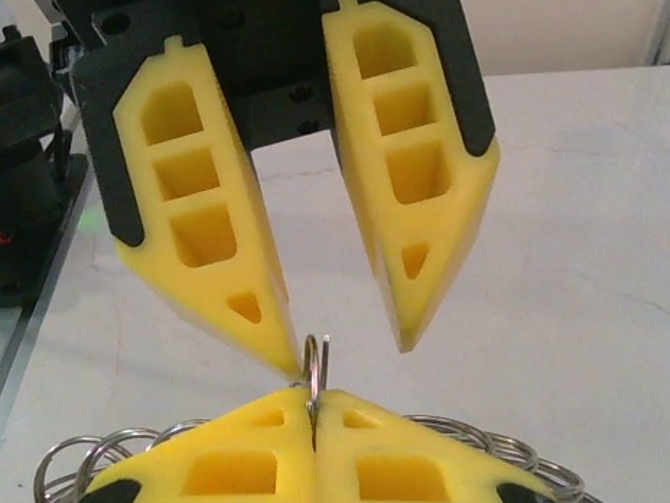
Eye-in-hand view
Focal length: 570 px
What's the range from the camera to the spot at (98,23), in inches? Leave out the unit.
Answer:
4.3
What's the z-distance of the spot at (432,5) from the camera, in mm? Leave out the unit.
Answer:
104
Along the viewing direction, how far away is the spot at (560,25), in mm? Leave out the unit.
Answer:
741
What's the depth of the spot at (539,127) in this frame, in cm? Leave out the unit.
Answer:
59.1
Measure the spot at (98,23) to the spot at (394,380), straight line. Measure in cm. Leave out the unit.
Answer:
27.1
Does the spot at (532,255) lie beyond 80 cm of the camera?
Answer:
no
